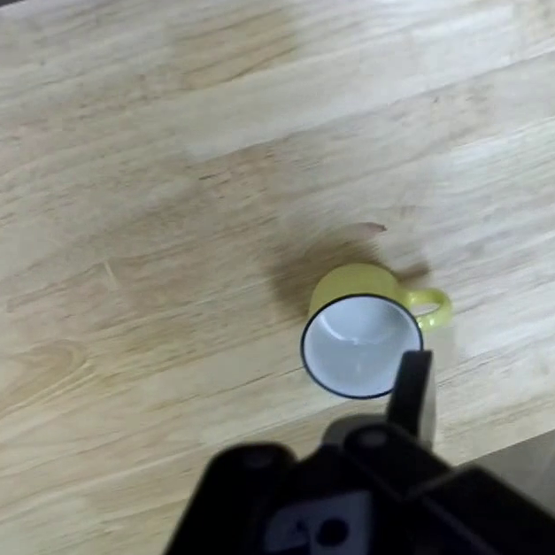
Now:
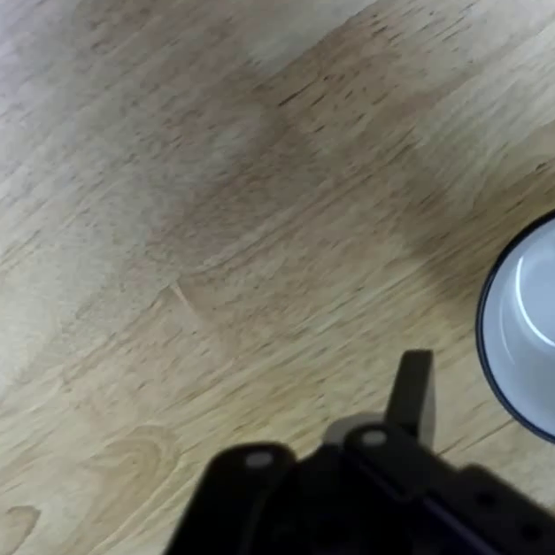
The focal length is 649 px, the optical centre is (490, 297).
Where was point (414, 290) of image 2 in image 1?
[260, 292]
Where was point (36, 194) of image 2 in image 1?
[16, 191]
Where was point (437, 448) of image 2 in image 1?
[256, 376]
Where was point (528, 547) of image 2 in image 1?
on the gripper
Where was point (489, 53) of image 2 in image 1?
[328, 182]
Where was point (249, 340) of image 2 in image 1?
[149, 302]
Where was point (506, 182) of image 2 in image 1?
[325, 247]
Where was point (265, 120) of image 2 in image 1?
[188, 185]
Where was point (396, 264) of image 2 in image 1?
[253, 276]
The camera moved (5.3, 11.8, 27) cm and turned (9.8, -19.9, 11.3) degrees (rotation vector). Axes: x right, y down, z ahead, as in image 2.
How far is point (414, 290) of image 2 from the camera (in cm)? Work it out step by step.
Match in image 1: (260, 292)
Lens distortion: small
Without the rotation = (260, 292) rotated by (-9.8, 19.9, -11.3) degrees = (506, 423)
Disparity in y = 423 - 290 = 133 px
Pixels from centre = 423 - 297 = 126 px
Depth = (focal length × move down - pixels from centre × move ahead) / disparity = (649 × 11.8 - 126 × 27) / 133 = (7658.2 - 3402) / 133 = 4256.2 / 133 = 32.0 cm
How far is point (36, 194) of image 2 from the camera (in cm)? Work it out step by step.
Match in image 1: (16, 191)
Lens distortion: small
Without the rotation = (16, 191) rotated by (-9.8, 19.9, -11.3) degrees = (301, 371)
Disparity in x = 301 - 36 = 265 px
Pixels from centre = 301 - 490 = -189 px
Depth = (focal length × move right - pixels from centre × move ahead) / disparity = (649 × 5.3 - (-189) × 27) / 265 = (3439.7 - (-5103)) / 265 = 8542.7 / 265 = 32.2 cm
